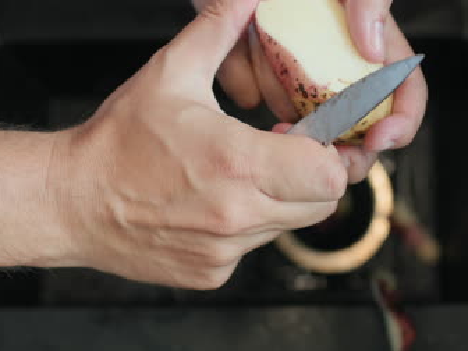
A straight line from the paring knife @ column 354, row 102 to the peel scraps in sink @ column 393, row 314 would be 164 millimeters long.
